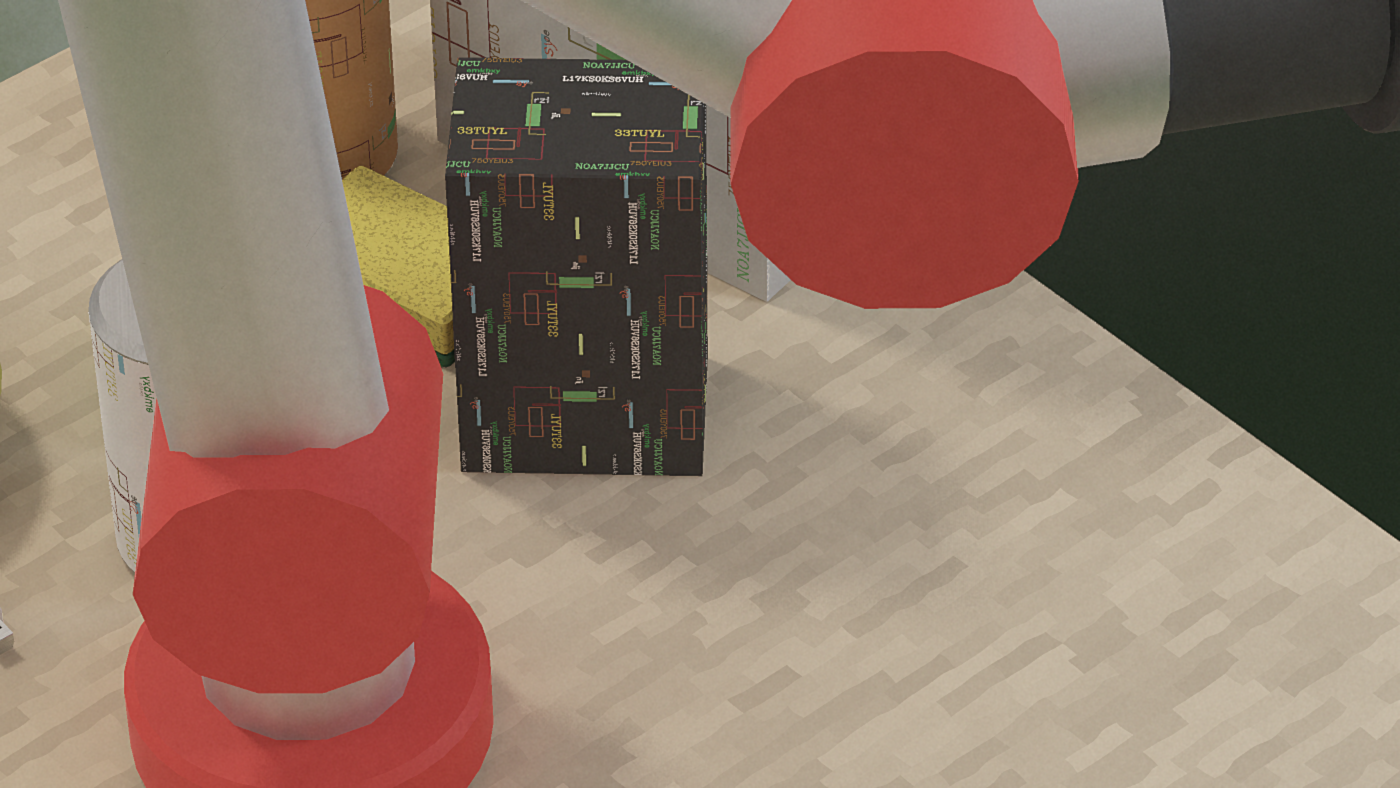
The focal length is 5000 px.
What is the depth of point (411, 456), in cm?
167.3
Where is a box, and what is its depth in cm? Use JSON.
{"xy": [577, 268], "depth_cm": 180.7}
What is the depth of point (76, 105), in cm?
203.9
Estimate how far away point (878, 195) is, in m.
1.427
